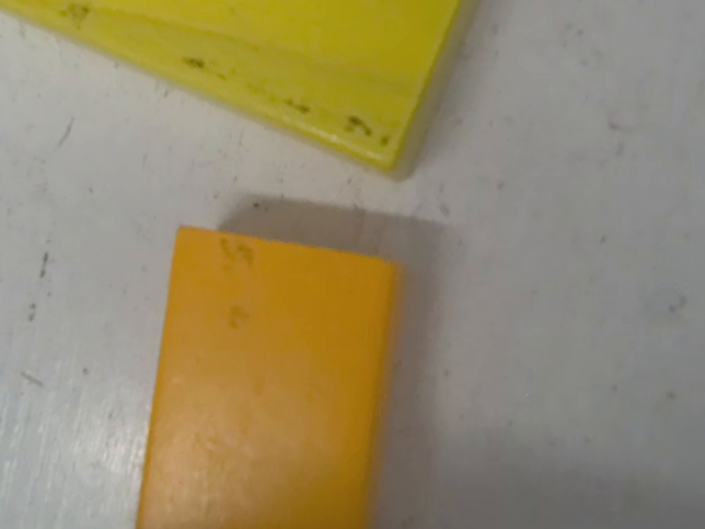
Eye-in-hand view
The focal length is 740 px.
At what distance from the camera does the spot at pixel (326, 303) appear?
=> Close to 8.9 cm.
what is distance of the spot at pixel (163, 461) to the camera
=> 9.1 cm or so.
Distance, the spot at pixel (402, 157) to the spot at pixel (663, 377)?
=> Roughly 3.9 cm.
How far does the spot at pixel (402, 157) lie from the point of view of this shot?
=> 10.2 cm.
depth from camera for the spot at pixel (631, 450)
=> About 9.9 cm.
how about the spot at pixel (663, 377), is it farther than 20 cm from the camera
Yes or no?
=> no
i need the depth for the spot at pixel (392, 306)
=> The camera is 8.9 cm from the spot at pixel (392, 306).
